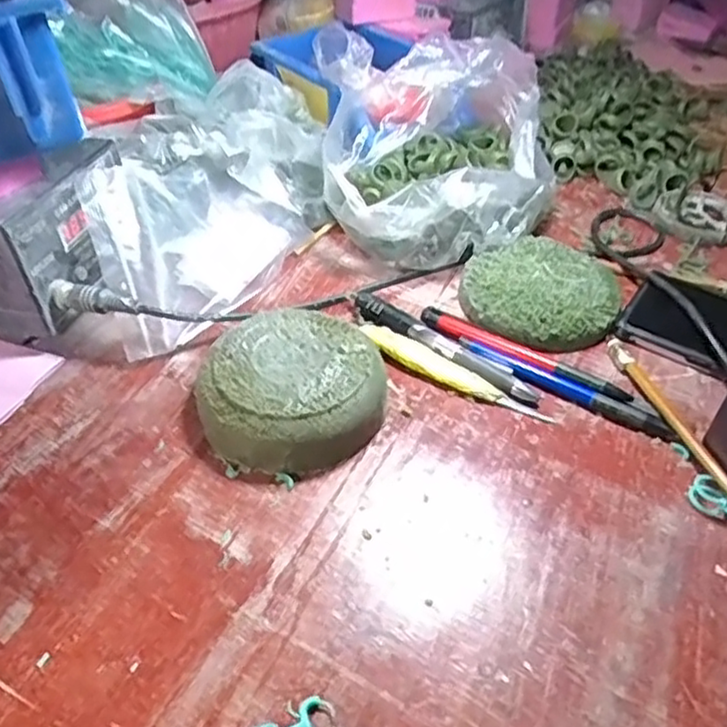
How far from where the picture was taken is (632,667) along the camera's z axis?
0.302 m

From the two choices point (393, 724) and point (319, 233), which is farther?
point (319, 233)

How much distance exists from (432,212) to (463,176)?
0.102ft

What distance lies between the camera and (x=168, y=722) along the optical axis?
0.282 metres

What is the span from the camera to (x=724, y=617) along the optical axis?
32.1 cm

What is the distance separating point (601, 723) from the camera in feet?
0.937

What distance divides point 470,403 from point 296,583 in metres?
0.152

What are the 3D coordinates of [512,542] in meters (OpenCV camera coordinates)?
(0.074, 0.089, 0.345)

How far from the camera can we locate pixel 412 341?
0.439 m

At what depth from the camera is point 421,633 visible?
1.021 feet

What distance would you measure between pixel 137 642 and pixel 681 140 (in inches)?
24.40

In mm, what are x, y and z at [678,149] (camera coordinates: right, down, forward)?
(289, -196, 636)

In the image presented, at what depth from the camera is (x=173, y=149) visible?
0.529m

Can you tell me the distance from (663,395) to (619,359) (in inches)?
1.42

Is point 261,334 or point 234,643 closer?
point 234,643

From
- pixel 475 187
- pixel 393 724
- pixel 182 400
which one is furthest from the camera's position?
pixel 475 187

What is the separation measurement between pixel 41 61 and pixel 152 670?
0.311m

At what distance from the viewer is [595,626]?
316 millimetres

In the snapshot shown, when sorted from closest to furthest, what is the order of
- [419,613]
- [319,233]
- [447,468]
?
[419,613] → [447,468] → [319,233]

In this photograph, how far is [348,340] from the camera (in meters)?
0.403

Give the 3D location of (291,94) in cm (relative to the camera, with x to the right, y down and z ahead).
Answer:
(-6.1, -22.8, 58.9)

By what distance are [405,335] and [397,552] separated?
0.153 metres

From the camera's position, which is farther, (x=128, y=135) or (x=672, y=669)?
(x=128, y=135)
